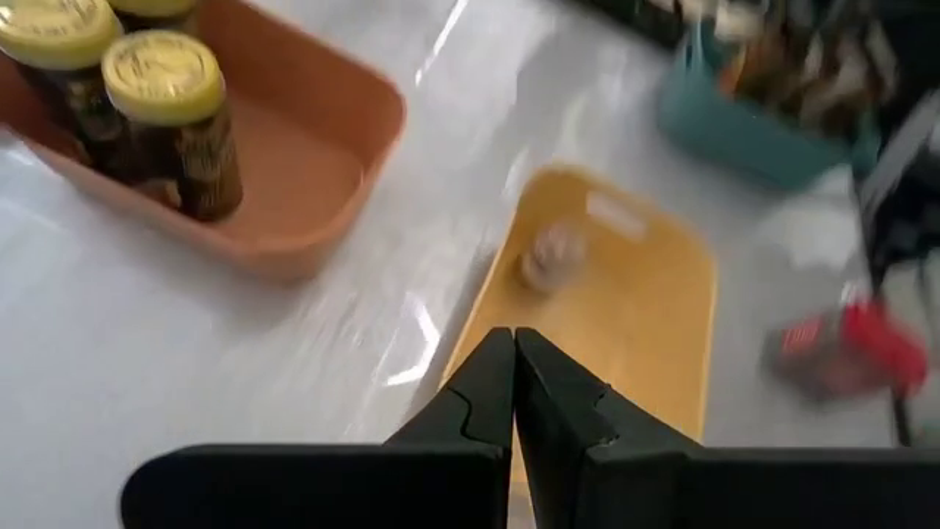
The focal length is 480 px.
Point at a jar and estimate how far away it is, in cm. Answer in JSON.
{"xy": [165, 81], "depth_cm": 21.9}
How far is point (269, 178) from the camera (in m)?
0.335
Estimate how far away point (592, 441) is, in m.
0.059
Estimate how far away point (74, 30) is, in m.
0.217
